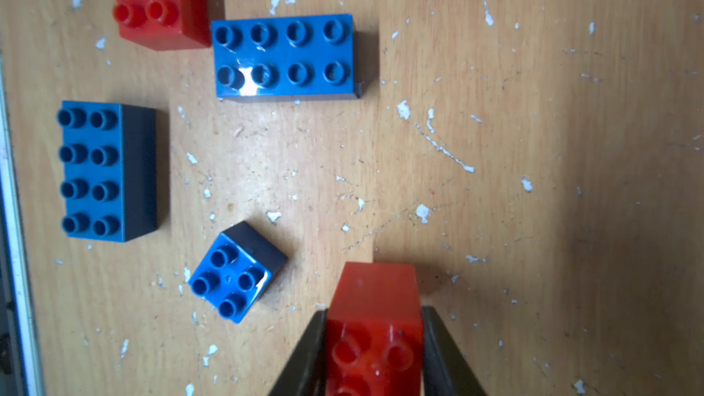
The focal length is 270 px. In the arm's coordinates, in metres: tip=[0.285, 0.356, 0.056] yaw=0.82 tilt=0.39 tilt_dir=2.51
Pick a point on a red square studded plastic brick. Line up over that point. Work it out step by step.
Red square studded plastic brick: at (372, 352)
Spot straight below the gripper: (368, 323)
Offset right in the image ~ 0.001 m
Offset up in the image ~ -0.001 m
Image right, in the arm's axes = (cos(yaw), sin(yaw)) = (cos(0.82), sin(0.82)) = (0.682, 0.731)
Image up, in the arm's axes = (-sin(yaw), cos(yaw)) = (-0.731, 0.682)
Move = offset right * image right + offset up * image up = 0.001 * (0.682, 0.731) + (-0.001) * (-0.731, 0.682) = (0.001, 0.000) m
Goal = tip + move = (0.285, 0.356) + (0.001, 0.000) = (0.286, 0.356) m
Distance to move = sqrt(0.001**2 + 0.000**2) = 0.001 m
Already lined up (within 0.02 m)? 0.001 < 0.02, so yes
